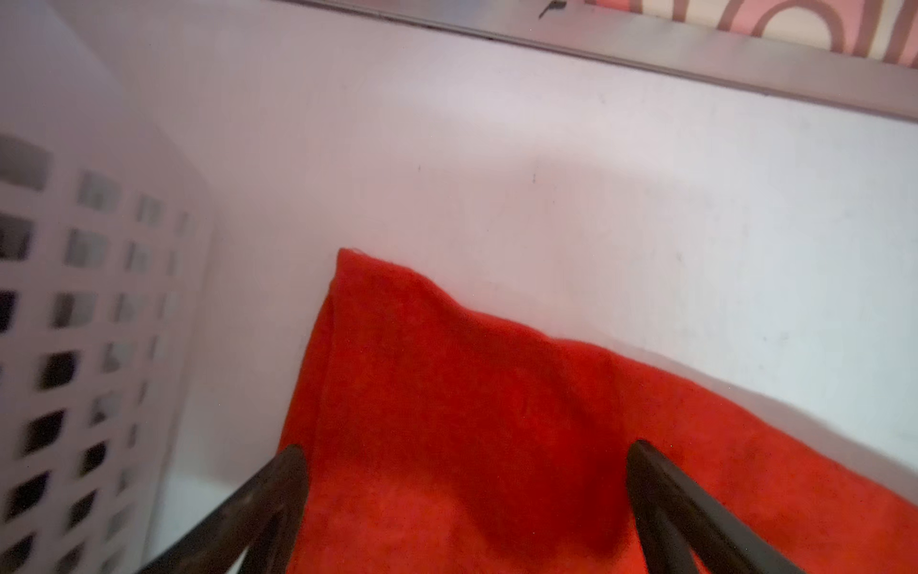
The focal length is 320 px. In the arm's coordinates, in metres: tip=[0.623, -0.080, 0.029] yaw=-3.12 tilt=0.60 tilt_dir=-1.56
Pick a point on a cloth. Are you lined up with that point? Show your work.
Cloth: at (464, 425)
Going straight down, the gripper lands at: (457, 462)
Error right in the image ≈ 0.002 m
Error up in the image ≈ 0.010 m
Image right, in the arm's axes = (cos(yaw), sin(yaw)) = (cos(-3.12), sin(-3.12)) = (-1.000, -0.022)
Image up, in the arm's axes = (-sin(yaw), cos(yaw)) = (0.022, -1.000)
Move = error right · image right + error up · image up = 0.002 · (-1.000, -0.022) + 0.010 · (0.022, -1.000) = (-0.002, -0.010) m
New position = tip + move = (0.623, -0.080) + (-0.002, -0.010) = (0.621, -0.090) m
Length of the move = √((-0.002)² + (-0.010)²) = 0.010 m
Lined up (within 0.02 m)? 0.010 < 0.02, so yes
